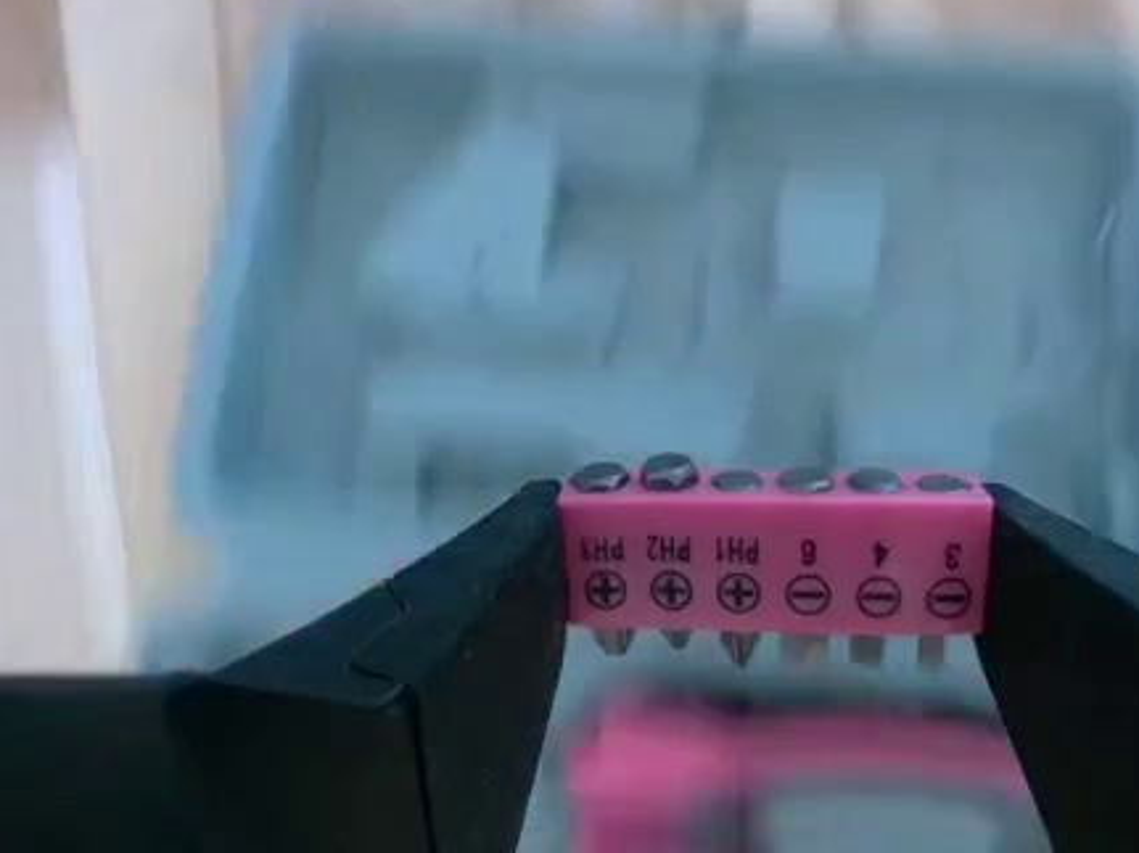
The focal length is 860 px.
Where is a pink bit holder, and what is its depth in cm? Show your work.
Position in the image: (775, 571)
Edges: (771, 628), (777, 472)
Apparent span = √((777 − 771)² + (628 − 472)²) = 156 px
Actual span ≈ 1.7 cm
Depth = focal length × actual span ÷ apparent span = 860 × 1.7 ÷ 156 = 9.4 cm
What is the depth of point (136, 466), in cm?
19.4
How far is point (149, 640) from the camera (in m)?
0.186
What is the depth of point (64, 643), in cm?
18.6
